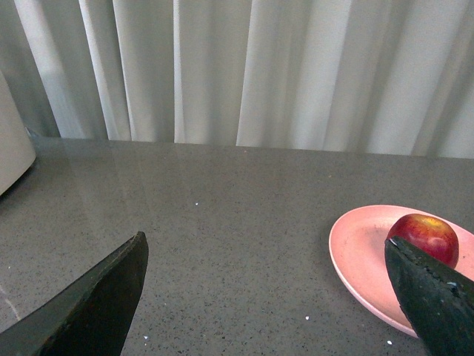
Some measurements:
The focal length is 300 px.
Tell the distance of the fingers tips to the apple seen at <428, 233>. Report lengths in centimeters. Tell me briefly.

Approximately 34.0 centimetres.

